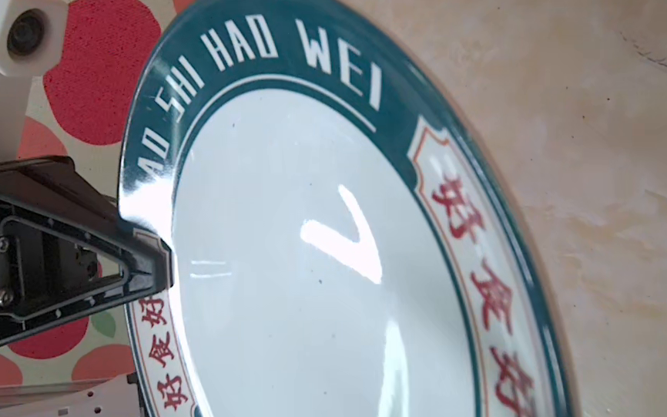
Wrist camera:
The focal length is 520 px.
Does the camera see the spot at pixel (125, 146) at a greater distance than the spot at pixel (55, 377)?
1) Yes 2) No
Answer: 2
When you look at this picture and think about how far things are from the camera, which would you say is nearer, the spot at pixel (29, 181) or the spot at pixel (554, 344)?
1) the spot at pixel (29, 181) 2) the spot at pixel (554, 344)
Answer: 2
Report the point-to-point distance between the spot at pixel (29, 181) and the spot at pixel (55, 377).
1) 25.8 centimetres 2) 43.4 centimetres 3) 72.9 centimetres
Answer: 3
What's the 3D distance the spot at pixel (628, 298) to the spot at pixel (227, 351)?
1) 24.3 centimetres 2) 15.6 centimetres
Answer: 1
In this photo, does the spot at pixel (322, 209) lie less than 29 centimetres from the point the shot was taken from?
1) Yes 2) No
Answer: 1
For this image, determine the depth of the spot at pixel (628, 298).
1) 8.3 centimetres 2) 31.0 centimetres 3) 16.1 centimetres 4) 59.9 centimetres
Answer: 2
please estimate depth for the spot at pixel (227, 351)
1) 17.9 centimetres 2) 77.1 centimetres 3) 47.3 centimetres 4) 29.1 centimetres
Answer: 1
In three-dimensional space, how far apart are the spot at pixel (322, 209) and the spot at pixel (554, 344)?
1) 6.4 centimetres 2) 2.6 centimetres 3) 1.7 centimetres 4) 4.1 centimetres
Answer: 1
